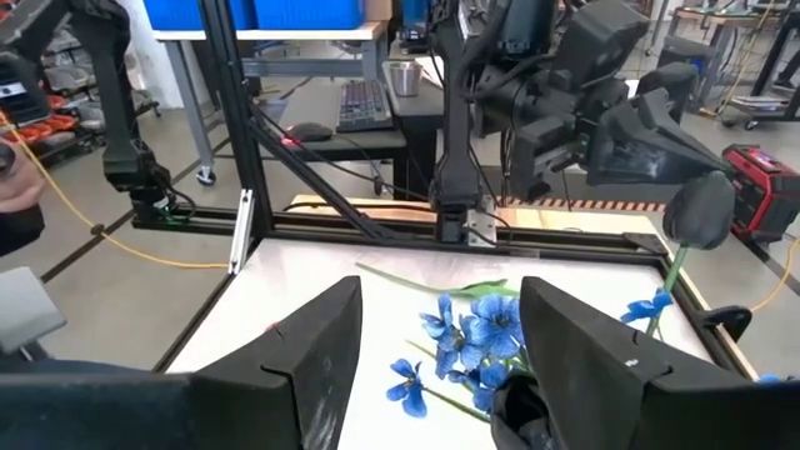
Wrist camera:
Distance the end effector must still advance to draw level with the dark bud at <698, 209>? Answer in centimetres. Roughly is fine. About 16 cm along the axis.
Could you tell me how far to the left or right the dark bud at <698, 209> is from the fingers? Answer in centimetres. Roughly is fine. 18 cm right or so.
